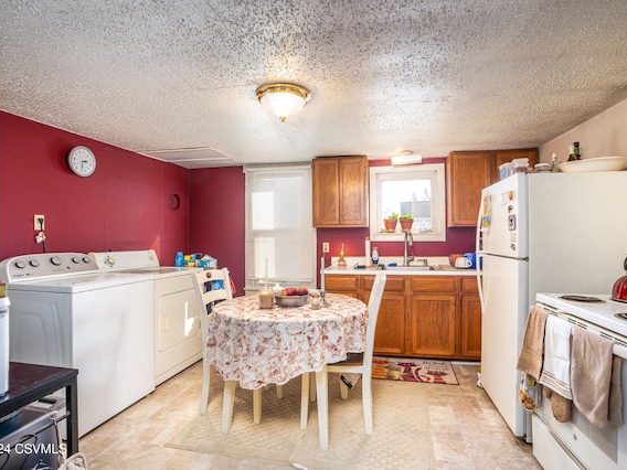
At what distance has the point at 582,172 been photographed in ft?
6.82

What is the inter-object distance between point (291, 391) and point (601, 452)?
2.03 metres

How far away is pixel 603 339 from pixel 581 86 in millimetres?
1634

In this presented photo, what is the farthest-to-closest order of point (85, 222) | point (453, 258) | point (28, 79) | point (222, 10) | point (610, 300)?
point (453, 258) > point (85, 222) > point (28, 79) > point (610, 300) > point (222, 10)

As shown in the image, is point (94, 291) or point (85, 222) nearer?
point (94, 291)

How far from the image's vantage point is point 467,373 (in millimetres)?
3191

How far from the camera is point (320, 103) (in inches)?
94.3

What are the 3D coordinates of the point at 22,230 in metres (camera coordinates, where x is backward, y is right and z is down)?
(-2.69, -2.18, -0.04)

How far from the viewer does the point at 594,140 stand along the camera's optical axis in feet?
8.64

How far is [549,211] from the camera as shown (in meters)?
2.01

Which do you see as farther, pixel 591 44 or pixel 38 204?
pixel 38 204

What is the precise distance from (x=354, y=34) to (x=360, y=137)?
168 centimetres

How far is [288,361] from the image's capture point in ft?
6.44

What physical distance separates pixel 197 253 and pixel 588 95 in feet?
14.1

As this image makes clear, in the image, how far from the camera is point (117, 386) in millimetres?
2509

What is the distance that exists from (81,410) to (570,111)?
3.92m

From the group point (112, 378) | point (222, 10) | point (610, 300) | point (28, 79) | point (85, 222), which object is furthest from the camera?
point (85, 222)

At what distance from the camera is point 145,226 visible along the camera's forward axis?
3894 millimetres

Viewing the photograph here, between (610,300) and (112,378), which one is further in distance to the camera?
(112,378)

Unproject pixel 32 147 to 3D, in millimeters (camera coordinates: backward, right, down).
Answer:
(-2780, -2178, -680)

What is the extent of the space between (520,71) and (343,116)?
119 cm

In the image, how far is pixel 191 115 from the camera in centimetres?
267

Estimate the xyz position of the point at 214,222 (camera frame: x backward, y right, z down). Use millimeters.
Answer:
(-4627, -1294, -165)
